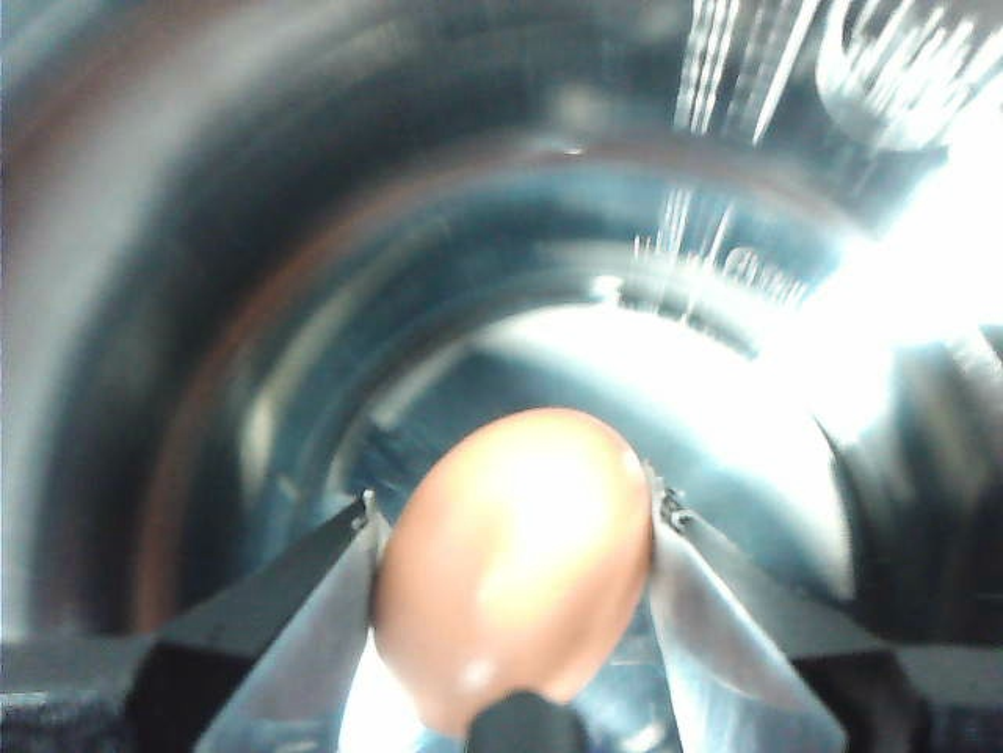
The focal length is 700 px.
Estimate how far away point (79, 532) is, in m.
0.132
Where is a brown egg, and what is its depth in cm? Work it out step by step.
Position in the image: (513, 568)
Opposite edges: (401, 516), (624, 628)
Size in the image = √((624 − 401)² + (628 − 516)²) = 250 px
Physical size ≈ 4.1 cm
Depth = focal length × physical size / size in the image = 700 × 4.1 / 250 = 11.5 cm
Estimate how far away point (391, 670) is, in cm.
11.2
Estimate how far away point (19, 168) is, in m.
0.107
